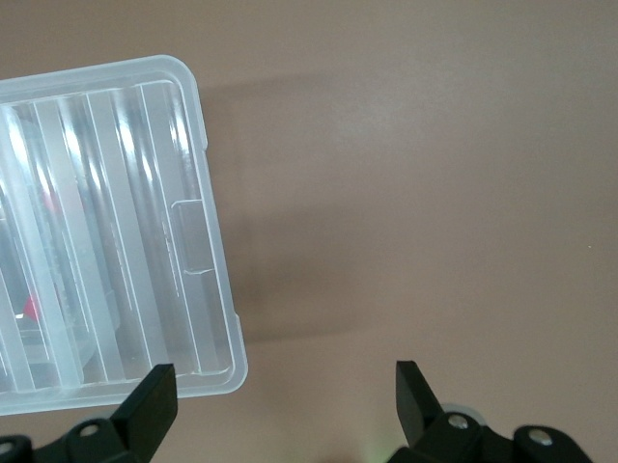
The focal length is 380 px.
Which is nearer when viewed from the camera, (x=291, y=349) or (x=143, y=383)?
(x=143, y=383)

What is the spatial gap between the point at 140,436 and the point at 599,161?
2.250ft

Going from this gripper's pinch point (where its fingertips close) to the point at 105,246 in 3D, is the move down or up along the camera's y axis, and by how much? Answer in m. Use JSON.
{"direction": "up", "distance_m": 0.043}

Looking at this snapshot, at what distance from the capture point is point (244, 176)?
1.924ft

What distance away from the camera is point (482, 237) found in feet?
1.94

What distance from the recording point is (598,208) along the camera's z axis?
57.7 cm

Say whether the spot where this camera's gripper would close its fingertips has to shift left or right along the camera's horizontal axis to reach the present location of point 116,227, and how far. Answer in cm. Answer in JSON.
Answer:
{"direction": "left", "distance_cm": 23.5}

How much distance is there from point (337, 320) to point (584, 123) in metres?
0.48

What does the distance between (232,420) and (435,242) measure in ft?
1.57

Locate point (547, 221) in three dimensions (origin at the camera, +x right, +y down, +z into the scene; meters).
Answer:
(0.372, -0.018, 0.583)

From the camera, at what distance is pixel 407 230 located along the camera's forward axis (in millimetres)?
594

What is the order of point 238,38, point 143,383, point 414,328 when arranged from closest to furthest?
point 143,383, point 238,38, point 414,328

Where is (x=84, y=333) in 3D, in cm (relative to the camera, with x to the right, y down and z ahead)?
(-30.2, 13.4, 49.3)

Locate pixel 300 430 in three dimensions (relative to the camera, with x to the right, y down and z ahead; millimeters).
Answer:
(-19, 358, 672)

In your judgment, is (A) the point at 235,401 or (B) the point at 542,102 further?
(A) the point at 235,401

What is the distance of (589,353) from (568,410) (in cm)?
11.1

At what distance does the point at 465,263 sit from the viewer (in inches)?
23.65

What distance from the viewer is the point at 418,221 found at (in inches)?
23.23

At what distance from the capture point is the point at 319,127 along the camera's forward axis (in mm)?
568

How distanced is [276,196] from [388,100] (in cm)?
22.3

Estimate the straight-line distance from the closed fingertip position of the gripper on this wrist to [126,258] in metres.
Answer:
0.39

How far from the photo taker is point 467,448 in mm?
94

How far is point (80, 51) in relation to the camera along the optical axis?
0.56m

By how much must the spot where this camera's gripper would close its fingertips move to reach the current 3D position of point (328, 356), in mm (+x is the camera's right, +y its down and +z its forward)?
(41, 152, 477)

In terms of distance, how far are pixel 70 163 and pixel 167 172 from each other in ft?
0.40

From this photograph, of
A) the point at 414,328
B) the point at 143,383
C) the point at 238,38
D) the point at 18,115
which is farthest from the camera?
the point at 414,328

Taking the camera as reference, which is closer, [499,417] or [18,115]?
[18,115]
